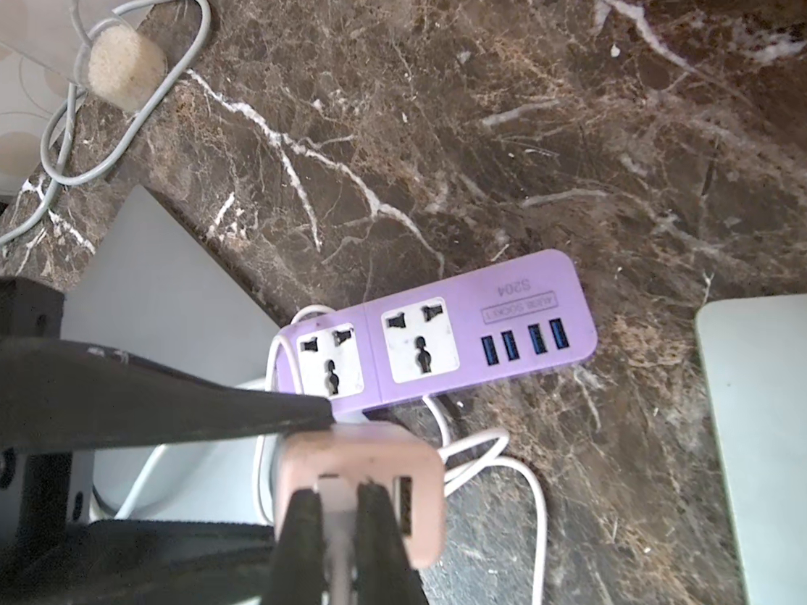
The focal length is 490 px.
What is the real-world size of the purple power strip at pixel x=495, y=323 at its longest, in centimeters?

16.8

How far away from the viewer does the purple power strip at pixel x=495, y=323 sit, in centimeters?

23.1

